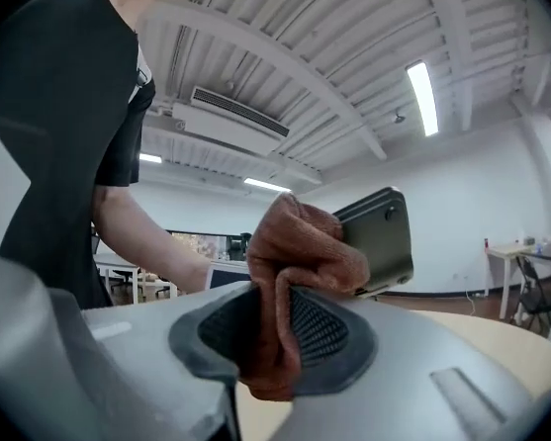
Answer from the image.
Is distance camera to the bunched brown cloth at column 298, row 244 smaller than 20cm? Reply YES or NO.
YES

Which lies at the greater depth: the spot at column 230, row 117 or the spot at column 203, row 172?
spot at column 203, row 172

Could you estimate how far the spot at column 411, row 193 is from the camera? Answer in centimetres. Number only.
214

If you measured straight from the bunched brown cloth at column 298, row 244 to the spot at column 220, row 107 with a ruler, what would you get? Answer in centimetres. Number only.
207

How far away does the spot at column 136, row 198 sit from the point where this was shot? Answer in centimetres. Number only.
265

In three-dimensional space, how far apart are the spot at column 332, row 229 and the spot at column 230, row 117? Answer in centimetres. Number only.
217

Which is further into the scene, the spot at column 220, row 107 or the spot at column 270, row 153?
spot at column 270, row 153

